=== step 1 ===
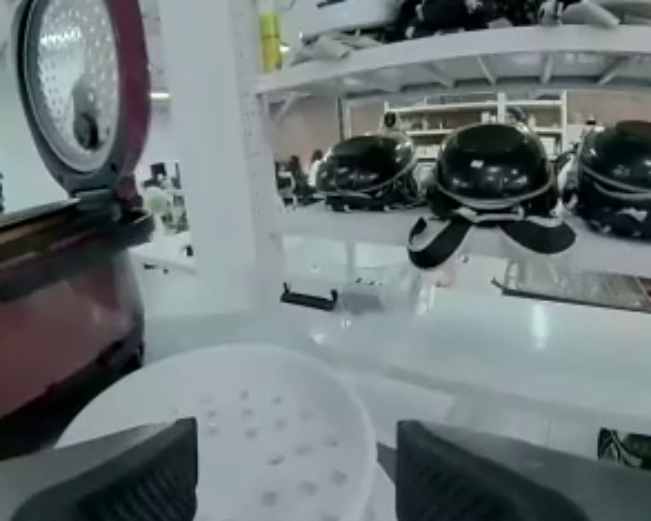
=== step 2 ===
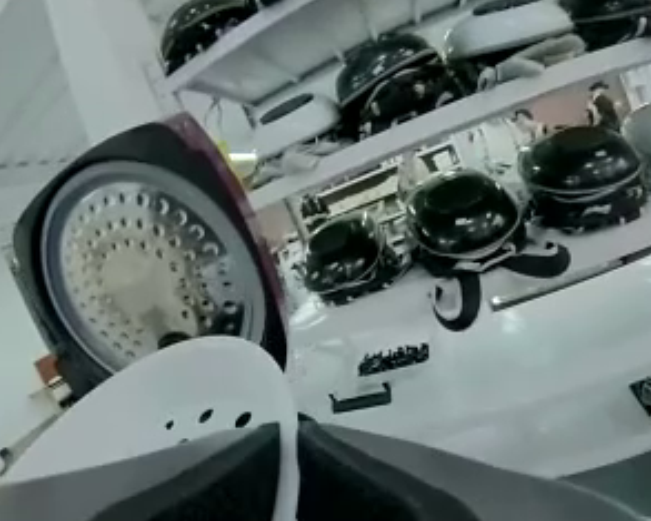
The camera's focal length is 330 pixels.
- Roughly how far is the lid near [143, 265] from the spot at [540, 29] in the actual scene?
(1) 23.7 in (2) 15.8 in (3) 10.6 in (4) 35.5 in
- 4
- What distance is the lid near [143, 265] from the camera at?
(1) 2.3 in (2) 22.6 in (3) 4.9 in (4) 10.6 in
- 4
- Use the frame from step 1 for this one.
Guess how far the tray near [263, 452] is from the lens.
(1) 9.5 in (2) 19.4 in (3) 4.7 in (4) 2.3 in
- 1
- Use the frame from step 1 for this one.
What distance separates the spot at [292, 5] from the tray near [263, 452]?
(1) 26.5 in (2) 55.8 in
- 2
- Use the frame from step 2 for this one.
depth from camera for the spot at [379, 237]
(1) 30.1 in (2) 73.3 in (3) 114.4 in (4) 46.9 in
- 4
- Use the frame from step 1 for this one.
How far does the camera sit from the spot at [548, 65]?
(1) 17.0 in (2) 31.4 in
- 2
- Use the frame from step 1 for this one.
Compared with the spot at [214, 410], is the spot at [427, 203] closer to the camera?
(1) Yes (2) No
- 2
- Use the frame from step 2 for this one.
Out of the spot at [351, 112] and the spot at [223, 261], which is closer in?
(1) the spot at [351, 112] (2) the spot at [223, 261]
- 2
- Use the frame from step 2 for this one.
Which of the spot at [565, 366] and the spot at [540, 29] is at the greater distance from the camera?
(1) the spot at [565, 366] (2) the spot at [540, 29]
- 1
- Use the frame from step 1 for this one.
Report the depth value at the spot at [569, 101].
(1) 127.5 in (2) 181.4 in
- 2
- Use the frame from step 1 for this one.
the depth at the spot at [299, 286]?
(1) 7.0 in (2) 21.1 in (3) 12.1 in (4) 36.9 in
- 4
